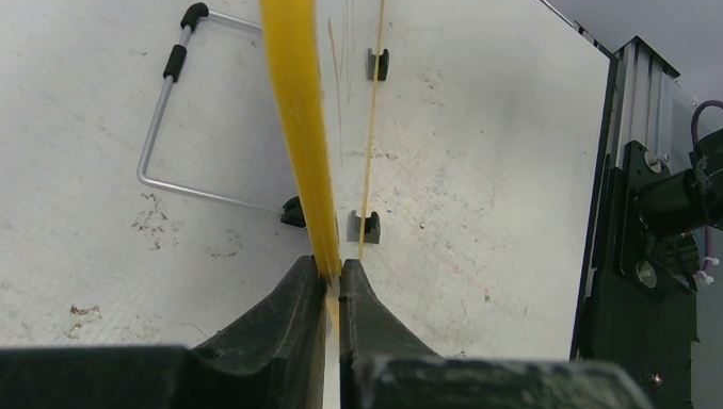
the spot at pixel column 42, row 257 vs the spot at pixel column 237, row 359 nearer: The spot at pixel column 237, row 359
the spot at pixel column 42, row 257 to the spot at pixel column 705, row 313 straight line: 63.2 centimeters
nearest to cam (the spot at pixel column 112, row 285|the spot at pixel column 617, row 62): The spot at pixel column 112, row 285
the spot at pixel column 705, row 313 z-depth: 52.0 centimeters
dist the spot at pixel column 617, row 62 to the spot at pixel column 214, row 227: 60.3 centimeters
